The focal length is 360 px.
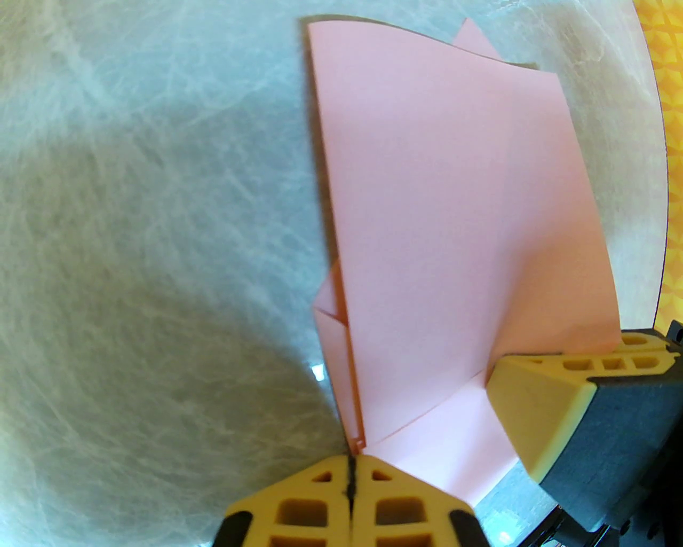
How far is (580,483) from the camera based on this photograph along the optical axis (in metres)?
0.07

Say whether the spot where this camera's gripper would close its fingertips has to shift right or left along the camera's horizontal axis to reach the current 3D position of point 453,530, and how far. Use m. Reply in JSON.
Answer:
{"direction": "right", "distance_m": 0.027}

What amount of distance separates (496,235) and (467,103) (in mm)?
39

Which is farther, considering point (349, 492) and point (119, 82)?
point (349, 492)

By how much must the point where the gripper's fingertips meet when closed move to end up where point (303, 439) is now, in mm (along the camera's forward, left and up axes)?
(-8, 4, 8)

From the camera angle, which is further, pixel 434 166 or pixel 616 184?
pixel 616 184

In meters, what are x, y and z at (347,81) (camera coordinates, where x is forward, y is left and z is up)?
(0.067, -0.001, 0.044)

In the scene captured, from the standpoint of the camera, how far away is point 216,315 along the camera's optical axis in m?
0.07

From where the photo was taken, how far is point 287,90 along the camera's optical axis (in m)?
0.06

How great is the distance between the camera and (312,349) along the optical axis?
0.08 m

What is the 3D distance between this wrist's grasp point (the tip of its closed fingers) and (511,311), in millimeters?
73

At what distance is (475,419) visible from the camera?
0.11 meters

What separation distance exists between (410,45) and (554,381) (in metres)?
0.09

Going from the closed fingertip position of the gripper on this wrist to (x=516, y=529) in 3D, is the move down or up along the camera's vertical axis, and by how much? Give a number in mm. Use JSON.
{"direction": "down", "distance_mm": 163}

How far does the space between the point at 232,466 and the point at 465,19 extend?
5.50 inches

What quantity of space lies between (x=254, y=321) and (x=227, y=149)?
0.112 ft

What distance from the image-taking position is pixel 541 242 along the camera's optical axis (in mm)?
106

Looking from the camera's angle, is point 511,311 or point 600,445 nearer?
point 600,445

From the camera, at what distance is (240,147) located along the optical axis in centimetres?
6.1

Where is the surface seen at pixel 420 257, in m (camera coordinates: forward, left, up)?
(0.085, -0.019, 0.007)

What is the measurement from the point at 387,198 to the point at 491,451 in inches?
4.44

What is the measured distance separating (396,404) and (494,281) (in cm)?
4.6

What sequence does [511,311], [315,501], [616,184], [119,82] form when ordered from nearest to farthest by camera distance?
[119,82]
[315,501]
[511,311]
[616,184]

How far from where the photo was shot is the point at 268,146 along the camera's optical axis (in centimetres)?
6.4

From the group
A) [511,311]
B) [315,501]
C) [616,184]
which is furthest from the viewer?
[616,184]

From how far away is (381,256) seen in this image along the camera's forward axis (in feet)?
0.26

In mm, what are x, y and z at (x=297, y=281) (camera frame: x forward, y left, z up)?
(73, 9, 1)
